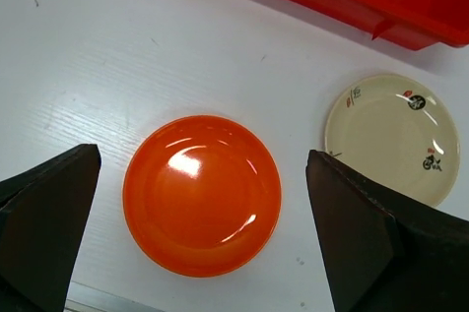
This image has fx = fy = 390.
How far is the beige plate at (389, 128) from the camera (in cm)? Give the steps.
Actual span ≈ 15.3 cm
Opposite edges: (335, 104), (459, 160)
Span in the image = √((459 − 335)² + (160 − 104)²) = 136 px
Depth = focal length × actual span ÷ span in the image = 390 × 15.3 ÷ 136 = 43.9 cm
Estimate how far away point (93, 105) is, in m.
0.384
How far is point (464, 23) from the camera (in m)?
0.377
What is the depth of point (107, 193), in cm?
37.2
